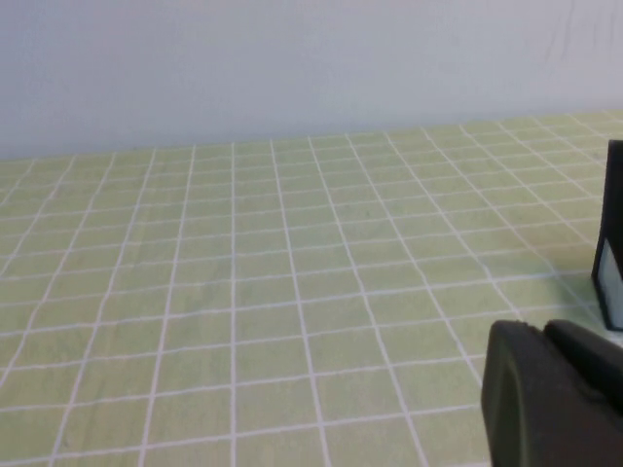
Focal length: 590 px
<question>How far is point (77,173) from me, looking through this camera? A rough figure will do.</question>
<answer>74 centimeters</answer>
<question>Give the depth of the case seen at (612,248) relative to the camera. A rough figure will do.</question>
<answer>41 centimeters</answer>
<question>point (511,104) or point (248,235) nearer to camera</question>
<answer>Point (248,235)</answer>
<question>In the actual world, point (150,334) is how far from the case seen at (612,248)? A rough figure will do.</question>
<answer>34 centimeters</answer>
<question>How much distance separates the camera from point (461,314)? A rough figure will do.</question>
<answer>45 centimeters</answer>
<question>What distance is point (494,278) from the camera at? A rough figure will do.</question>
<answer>49 centimeters</answer>
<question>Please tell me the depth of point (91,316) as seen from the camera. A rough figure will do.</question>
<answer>47 centimeters</answer>
